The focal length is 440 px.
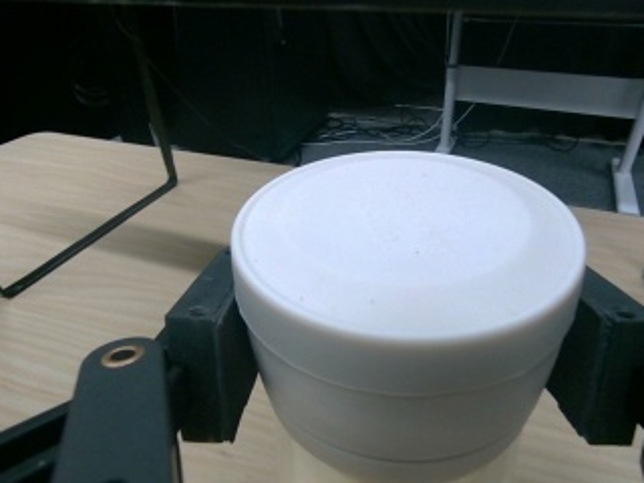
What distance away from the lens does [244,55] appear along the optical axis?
158.1 cm

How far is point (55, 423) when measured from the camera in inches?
2.56

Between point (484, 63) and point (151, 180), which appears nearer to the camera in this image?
point (151, 180)

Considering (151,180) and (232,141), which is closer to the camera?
(151,180)

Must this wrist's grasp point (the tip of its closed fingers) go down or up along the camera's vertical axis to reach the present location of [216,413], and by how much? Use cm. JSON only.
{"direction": "down", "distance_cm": 2.2}

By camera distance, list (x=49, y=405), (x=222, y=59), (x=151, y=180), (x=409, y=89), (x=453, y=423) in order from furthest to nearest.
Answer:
(x=409, y=89) → (x=222, y=59) → (x=151, y=180) → (x=49, y=405) → (x=453, y=423)

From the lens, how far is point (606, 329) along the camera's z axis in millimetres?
67

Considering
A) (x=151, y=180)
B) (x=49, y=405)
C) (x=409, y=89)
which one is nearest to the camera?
(x=49, y=405)

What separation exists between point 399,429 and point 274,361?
22mm

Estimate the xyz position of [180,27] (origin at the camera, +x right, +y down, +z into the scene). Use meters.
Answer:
(-0.499, -0.759, 1.577)

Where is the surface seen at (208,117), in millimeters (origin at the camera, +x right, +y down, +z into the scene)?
(-444, -488, 1755)

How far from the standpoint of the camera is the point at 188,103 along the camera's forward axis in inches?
68.02

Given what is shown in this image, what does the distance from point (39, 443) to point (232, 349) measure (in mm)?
29

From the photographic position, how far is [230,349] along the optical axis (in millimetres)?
74

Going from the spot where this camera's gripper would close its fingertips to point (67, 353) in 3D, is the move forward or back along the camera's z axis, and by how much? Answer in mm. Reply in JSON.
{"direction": "forward", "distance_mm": 166}

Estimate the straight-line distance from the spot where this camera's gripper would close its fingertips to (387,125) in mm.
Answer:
2336

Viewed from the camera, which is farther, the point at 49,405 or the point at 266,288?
the point at 49,405

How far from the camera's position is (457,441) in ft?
0.218

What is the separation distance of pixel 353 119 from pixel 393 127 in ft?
0.724

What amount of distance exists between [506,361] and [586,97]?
6.508 feet

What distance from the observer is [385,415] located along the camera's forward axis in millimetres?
63

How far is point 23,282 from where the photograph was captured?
0.334 metres

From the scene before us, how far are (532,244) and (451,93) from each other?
6.631ft

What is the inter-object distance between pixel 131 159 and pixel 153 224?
160 millimetres

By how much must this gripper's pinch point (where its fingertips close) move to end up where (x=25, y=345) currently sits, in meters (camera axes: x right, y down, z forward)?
(-0.201, 0.058, 0.173)

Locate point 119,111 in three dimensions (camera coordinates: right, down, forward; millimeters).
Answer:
(-709, -458, 1586)

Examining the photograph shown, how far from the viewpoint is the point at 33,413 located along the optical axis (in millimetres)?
242
